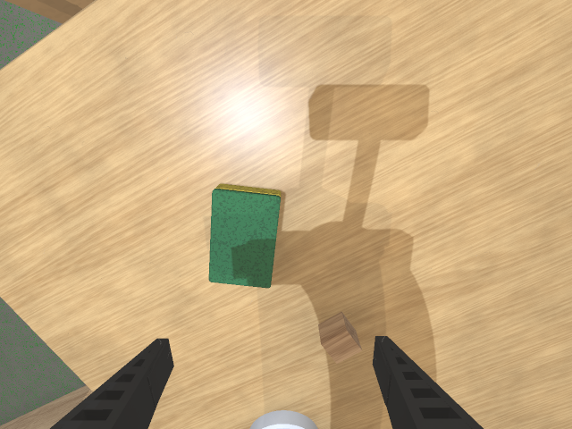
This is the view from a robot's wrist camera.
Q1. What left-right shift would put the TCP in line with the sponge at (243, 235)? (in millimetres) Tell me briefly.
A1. From here, 33mm left.

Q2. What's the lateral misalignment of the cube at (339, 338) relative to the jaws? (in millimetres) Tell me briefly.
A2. 57mm right.

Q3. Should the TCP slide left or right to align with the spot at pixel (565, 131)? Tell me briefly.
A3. right

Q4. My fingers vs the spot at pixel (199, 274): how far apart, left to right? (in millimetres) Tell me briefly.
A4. Should be 84mm left.

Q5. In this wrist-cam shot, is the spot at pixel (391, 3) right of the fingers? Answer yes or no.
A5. yes

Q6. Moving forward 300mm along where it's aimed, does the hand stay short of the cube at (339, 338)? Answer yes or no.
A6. no

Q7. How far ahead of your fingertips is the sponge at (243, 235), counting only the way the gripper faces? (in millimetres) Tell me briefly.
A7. Still 139mm.

